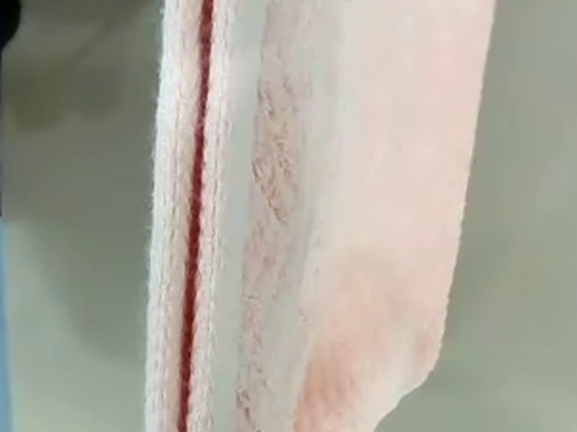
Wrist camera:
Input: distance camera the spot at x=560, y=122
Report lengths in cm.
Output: 48.5cm.
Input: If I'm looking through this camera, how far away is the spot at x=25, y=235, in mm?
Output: 558mm.
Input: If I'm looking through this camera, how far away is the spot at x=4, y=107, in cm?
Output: 54.7cm.
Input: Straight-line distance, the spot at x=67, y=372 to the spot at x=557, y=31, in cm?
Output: 48.7cm.
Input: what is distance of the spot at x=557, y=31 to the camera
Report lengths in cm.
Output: 47.7cm.
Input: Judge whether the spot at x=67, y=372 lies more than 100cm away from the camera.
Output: No.
